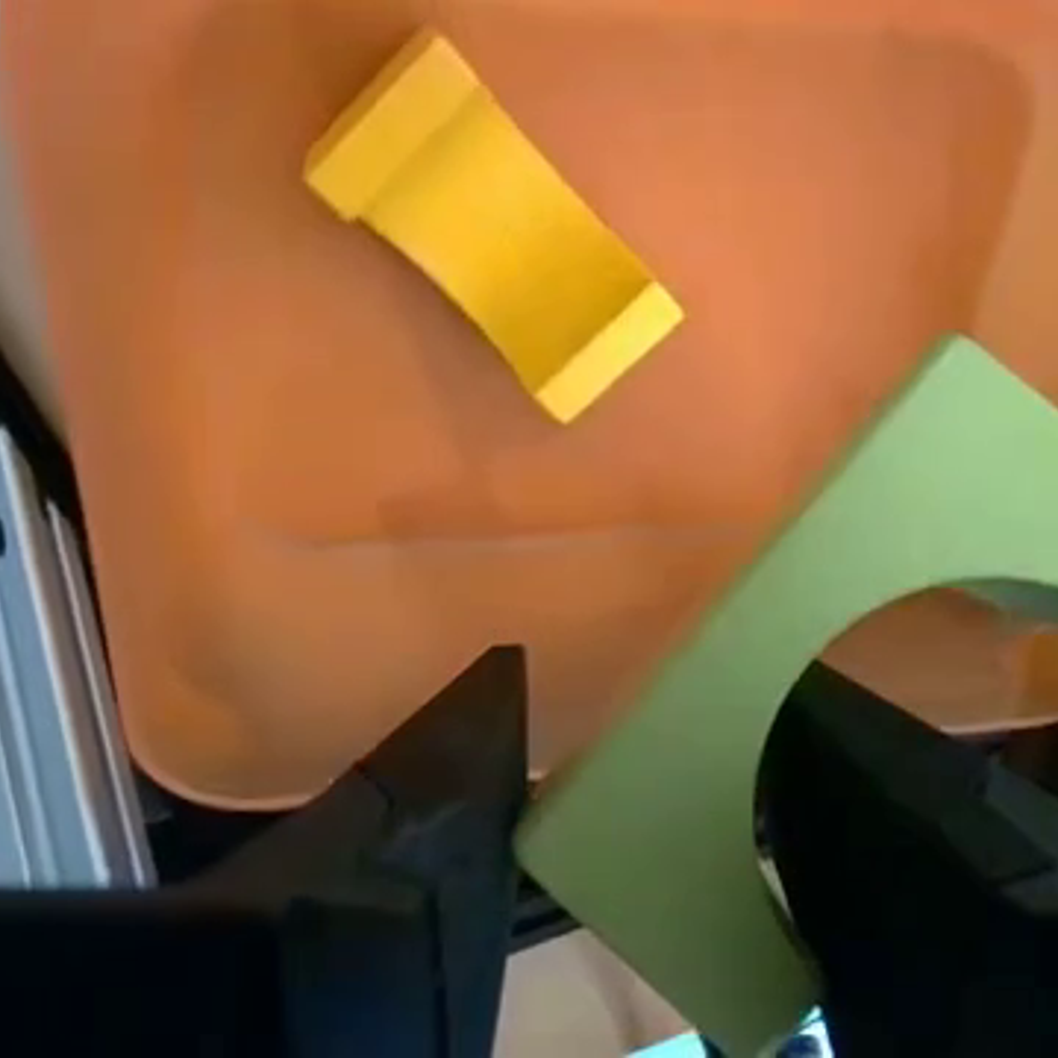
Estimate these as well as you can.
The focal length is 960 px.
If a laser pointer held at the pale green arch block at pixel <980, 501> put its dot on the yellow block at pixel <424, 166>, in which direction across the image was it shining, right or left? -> left
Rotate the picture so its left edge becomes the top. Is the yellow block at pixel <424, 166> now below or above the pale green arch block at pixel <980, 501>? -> above
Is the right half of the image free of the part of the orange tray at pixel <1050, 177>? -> no
